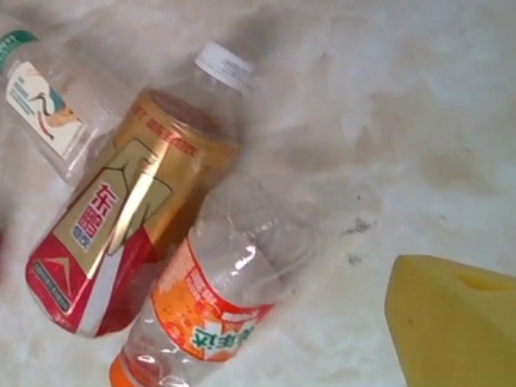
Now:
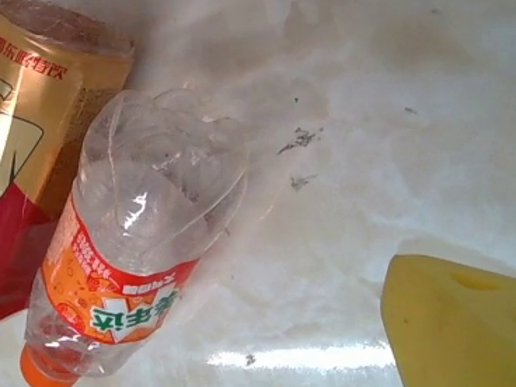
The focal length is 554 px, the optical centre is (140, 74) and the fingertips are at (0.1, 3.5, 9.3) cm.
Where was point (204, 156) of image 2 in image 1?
[294, 227]
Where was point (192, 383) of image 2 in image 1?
out of view
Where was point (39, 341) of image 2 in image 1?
[137, 353]
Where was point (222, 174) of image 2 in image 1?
[303, 243]
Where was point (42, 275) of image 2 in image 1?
[152, 300]
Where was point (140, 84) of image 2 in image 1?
[241, 168]
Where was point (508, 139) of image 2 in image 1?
[511, 248]
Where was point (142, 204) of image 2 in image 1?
[252, 252]
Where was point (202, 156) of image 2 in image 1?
[293, 227]
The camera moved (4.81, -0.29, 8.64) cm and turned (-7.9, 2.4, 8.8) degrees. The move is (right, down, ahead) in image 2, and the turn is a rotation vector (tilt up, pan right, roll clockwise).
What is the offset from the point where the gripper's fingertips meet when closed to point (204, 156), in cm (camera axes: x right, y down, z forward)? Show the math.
In image 1: (294, 227)
Lens distortion: small
Without the rotation = (294, 227) rotated by (7.9, -2.4, -8.8) degrees = (281, 124)
Shift in x = 281 - 204 = 77 px
Pixels from centre = 281 - 140 = 141 px
Depth = (focal length × move right - pixels from centre × move ahead) / shift = (554 × 4.81 - 141 × 8.64) / 77 = (2664.74 - 1218.24) / 77 = 1446.5 / 77 = 18.8 cm
Right of the camera = (x - centre x) × depth / focal length = (204 - 140) × 18.8 / 554 = 2.2 cm
Down from the camera = (y - centre y) × depth / focal length = (156 - 74) × 18.8 / 554 = 2.8 cm
Offset = (right, down, depth) - fingertips = (2.2, 2.8, 18.8) - (0.1, 3.5, 9.3) = (2.1, -0.7, 9.5) cm
Between the fingers? no
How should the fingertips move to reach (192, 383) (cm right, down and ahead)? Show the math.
In image 1: out of view, so can't triangulate
Estimated depth ≈ 23.6 cm
Right of the camera ≈ 2.3 cm
Down from the camera ≈ 13.3 cm
Offset = (right, down, depth) - fingertips = (2.3, 13.3, 23.6) - (0.1, 3.5, 9.3) = (2.2, 9.8, 14.3) cm
Between the fingers? no
